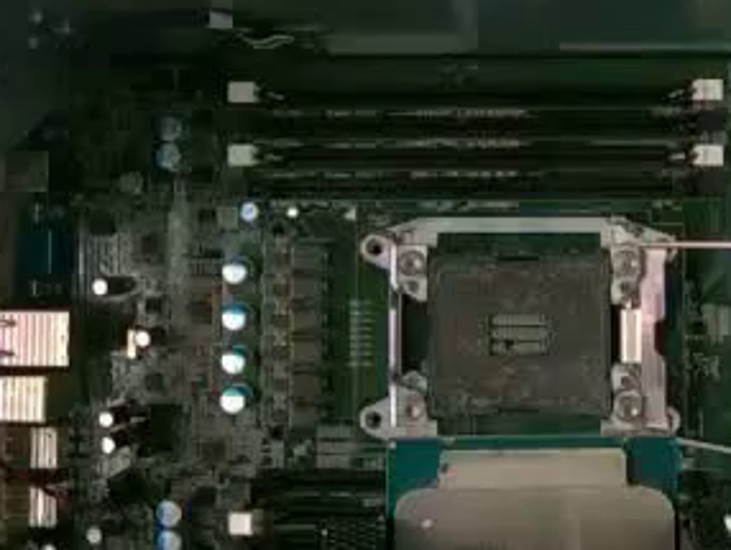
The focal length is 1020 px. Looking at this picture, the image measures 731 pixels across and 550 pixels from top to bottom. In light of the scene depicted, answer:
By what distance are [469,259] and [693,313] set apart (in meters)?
0.07

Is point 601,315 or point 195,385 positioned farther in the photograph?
point 195,385

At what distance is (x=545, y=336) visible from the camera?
1.075 feet

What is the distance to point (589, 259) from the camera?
1.063ft

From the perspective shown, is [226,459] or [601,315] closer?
[601,315]

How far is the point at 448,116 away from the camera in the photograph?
33.0 cm

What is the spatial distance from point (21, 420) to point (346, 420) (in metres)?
0.10

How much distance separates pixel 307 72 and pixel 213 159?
0.04 metres

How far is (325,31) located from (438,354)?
111 millimetres

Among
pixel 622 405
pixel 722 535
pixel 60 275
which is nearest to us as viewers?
pixel 722 535

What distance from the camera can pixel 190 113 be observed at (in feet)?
1.12

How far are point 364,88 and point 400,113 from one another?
15mm

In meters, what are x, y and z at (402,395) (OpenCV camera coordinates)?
(0.013, 0.038, 0.331)

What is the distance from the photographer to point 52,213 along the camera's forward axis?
1.141ft

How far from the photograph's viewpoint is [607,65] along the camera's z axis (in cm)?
32.1

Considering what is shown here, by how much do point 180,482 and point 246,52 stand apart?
14.2 centimetres

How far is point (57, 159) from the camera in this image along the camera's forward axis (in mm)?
346

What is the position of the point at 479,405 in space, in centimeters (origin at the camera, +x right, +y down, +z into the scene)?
(3.7, 4.1, 33.1)

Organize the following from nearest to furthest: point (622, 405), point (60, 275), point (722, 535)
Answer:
point (722, 535) < point (622, 405) < point (60, 275)

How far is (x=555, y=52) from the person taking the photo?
322mm

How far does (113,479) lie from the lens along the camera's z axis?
342mm

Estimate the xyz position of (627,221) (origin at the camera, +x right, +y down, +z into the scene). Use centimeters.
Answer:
(8.5, -1.7, 32.2)

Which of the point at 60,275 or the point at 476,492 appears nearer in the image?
the point at 476,492
